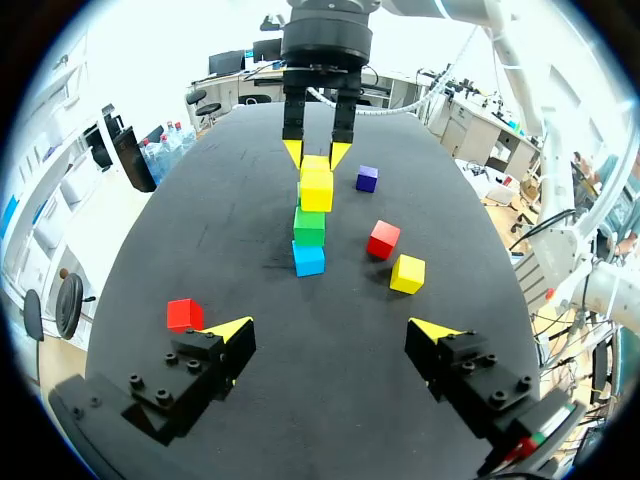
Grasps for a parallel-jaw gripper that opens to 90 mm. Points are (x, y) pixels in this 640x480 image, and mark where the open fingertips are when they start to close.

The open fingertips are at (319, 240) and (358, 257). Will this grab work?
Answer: No

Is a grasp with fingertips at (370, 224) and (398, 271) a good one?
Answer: No

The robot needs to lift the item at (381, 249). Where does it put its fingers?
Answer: [[362, 235], [399, 252]]

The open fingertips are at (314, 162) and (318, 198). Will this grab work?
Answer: No

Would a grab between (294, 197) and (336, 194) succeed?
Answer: Yes

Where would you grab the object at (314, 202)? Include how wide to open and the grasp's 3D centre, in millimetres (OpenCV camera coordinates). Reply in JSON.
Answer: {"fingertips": [[291, 204], [341, 208]], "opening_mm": 53, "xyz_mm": [-14, -39, 216]}

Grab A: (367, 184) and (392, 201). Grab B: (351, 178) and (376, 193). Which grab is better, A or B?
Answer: B

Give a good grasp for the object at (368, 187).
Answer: [[350, 179], [380, 186]]

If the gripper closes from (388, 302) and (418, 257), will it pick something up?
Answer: Yes

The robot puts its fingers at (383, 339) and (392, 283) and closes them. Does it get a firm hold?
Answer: No

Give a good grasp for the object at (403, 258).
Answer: [[383, 272], [424, 284]]

